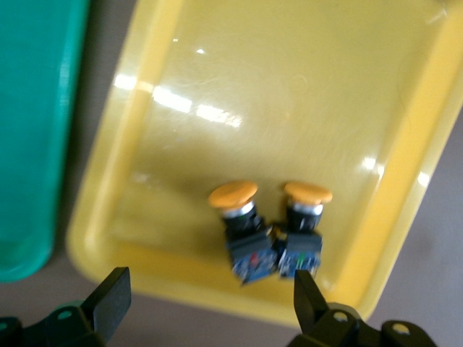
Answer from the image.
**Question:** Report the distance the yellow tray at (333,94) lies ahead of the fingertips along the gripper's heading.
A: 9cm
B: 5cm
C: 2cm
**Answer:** A: 9cm

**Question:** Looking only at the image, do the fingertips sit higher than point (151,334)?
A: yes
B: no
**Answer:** A: yes

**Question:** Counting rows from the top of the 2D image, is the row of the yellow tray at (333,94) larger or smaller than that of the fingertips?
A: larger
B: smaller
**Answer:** B: smaller

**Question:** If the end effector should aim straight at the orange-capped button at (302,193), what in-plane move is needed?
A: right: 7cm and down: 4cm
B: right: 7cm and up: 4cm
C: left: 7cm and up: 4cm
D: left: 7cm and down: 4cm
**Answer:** B: right: 7cm and up: 4cm

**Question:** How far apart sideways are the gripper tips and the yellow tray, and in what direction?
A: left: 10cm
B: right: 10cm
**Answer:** B: right: 10cm

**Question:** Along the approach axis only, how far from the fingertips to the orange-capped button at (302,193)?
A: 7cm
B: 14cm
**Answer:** A: 7cm

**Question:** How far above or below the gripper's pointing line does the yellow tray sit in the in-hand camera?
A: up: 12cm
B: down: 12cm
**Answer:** A: up: 12cm

